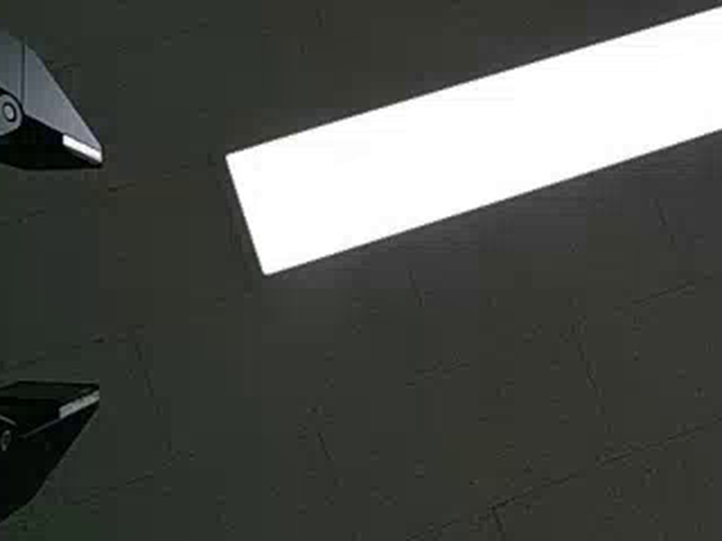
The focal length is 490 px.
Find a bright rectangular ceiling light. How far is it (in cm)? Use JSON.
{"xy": [362, 179], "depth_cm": 105.3}
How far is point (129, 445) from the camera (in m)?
0.98
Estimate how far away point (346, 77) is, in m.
1.07
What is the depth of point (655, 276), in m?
1.07
